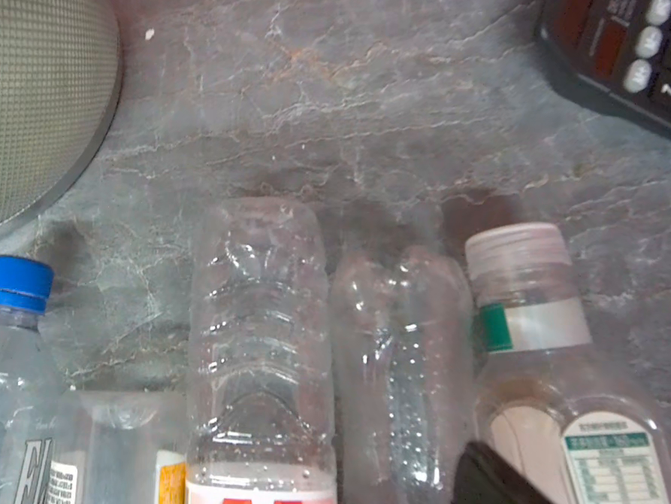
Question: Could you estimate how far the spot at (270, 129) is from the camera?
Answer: 11.5 inches

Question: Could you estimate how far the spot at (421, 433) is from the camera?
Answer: 9.0 inches

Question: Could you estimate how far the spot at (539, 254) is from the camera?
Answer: 10.0 inches

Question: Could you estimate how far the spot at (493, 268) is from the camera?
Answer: 10.1 inches

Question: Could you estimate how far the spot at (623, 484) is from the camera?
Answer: 8.7 inches

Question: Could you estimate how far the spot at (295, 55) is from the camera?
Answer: 12.0 inches

